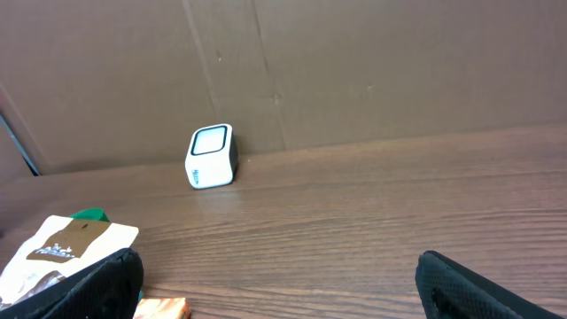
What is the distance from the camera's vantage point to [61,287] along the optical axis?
6.6 cm

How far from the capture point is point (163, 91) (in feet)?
2.21

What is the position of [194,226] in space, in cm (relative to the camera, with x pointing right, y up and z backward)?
(-13.8, -10.8, -45.7)

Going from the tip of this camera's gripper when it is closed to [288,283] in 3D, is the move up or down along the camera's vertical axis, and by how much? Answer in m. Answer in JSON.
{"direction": "down", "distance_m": 0.104}

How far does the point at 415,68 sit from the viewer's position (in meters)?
0.53

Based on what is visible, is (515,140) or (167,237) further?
(515,140)

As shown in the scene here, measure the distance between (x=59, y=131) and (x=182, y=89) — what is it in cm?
43.7

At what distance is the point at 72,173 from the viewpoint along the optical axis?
83.9cm

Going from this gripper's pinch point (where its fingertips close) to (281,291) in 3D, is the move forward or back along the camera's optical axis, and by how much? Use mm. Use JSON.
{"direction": "forward", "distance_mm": 216}

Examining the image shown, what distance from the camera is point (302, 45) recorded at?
1.823 feet

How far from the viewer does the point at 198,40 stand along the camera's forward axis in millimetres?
596

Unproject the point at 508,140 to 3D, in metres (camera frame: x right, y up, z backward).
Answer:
(0.398, 0.031, -0.496)

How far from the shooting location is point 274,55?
576 mm

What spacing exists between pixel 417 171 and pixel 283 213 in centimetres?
23.0

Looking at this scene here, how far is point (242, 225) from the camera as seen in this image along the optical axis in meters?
0.43

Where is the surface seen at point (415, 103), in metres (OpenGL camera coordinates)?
(0.263, 0.107, -0.558)

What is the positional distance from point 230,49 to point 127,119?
0.35 meters

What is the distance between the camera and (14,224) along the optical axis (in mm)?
601

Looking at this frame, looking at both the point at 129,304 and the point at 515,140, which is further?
the point at 515,140

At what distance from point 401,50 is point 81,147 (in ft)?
2.84

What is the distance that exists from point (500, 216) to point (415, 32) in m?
0.34

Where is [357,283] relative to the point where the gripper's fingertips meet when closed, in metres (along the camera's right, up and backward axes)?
(0.080, -0.096, -0.205)

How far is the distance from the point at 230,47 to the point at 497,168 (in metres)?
0.52

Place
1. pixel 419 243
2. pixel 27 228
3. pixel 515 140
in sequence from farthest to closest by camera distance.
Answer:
1. pixel 27 228
2. pixel 515 140
3. pixel 419 243

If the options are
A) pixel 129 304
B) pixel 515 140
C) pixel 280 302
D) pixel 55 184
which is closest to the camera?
pixel 129 304

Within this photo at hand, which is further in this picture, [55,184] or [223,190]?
[55,184]

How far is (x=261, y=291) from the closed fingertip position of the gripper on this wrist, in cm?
24.8
